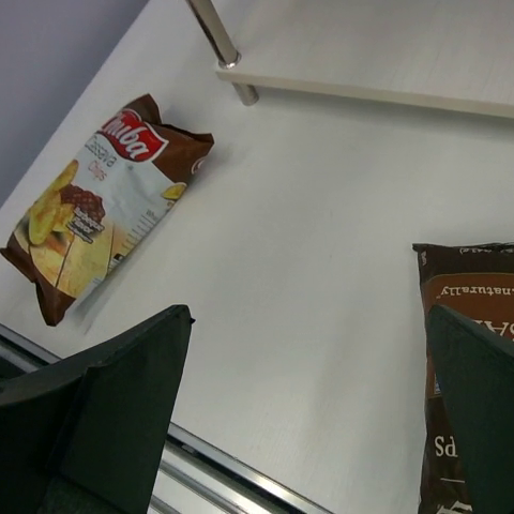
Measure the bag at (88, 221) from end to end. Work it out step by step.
Real size ~ 23.7 cm
Endpoints: (35, 284), (170, 126)
Apparent size = sqrt((170 - 35)**2 + (284 - 126)**2) = 208 px
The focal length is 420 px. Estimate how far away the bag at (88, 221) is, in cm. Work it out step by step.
Depth = focal length * real size / apparent size = 420 * 23.7 / 208 = 47.9 cm
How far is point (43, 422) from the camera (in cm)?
6.9
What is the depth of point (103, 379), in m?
0.088
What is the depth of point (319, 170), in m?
0.487
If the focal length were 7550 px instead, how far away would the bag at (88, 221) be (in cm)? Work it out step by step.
Depth = focal length * real size / apparent size = 7550 * 23.7 / 208 = 860.3 cm
